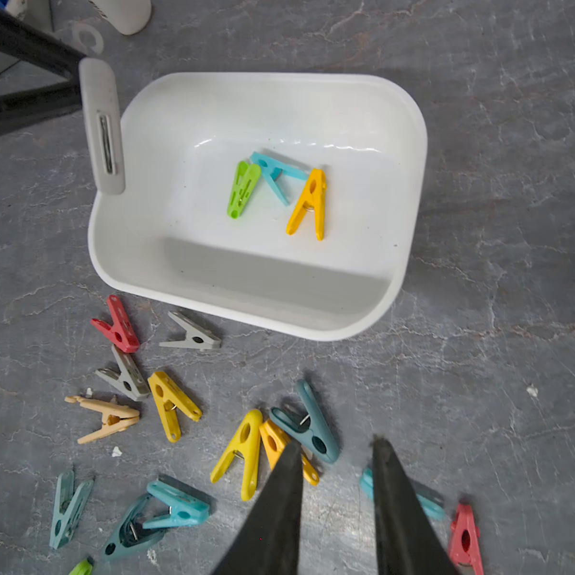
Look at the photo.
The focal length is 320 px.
The green clothespin located at column 248, row 170 is out of line with the gripper, and to fix that it must be moved in the image to the right.
Which way the yellow clothespin located at column 168, row 396 moves to reach the blue clothespin located at column 312, row 434, left or right in the image: right.
In this photo, the way the red pin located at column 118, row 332 must go, left or right, to reach the green clothespin located at column 248, row 170 is right.
